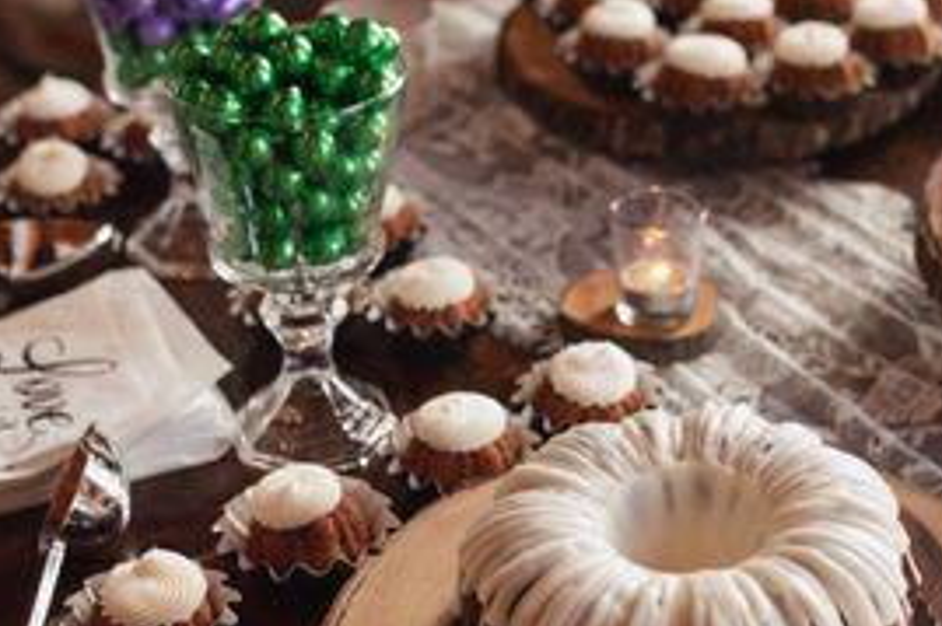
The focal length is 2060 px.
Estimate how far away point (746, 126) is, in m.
1.691
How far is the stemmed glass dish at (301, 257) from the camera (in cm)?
131.0
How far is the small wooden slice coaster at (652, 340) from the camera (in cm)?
151.8
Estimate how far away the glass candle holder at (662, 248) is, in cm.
151.8
